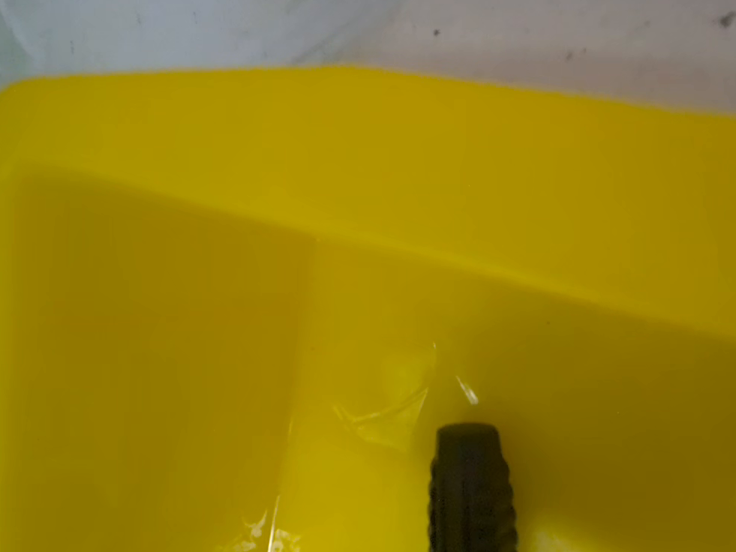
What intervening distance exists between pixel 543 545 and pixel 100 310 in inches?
4.09

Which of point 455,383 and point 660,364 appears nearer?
point 660,364

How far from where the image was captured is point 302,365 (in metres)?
0.137

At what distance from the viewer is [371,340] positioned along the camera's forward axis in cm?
13.0

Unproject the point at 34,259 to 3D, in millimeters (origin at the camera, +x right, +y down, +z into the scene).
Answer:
(-51, -2, 88)

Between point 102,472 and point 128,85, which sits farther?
point 102,472

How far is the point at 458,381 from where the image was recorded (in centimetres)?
11.9

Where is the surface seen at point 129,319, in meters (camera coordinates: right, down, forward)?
(-0.042, 0.008, 0.099)

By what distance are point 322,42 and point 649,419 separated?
11.6cm

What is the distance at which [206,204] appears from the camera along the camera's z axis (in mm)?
75

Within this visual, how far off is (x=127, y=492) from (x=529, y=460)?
0.086 meters

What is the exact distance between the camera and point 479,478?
0.104 metres

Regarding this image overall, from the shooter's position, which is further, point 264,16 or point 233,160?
point 264,16

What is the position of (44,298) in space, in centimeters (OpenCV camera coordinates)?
(-5.1, 0.4, 9.0)

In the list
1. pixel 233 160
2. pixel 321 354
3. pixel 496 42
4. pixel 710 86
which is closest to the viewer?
pixel 233 160

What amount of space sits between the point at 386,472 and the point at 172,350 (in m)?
0.060

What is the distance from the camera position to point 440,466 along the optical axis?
111 millimetres

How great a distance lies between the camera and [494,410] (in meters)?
0.115

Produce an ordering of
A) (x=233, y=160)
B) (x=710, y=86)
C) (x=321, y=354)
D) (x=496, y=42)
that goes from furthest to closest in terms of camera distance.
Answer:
(x=321, y=354) → (x=496, y=42) → (x=710, y=86) → (x=233, y=160)

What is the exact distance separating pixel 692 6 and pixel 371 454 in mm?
119

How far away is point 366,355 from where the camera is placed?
0.131m

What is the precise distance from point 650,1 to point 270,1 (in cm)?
9.4

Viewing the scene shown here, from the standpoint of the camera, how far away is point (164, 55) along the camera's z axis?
16.3 cm
